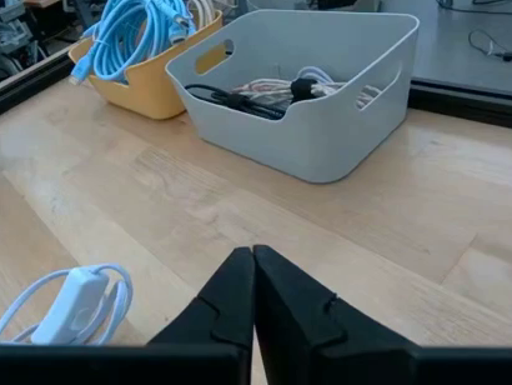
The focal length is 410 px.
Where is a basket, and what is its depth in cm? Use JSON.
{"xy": [317, 141], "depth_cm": 28.7}
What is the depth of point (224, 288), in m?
0.08
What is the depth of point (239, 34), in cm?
42.6
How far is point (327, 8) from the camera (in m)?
2.50
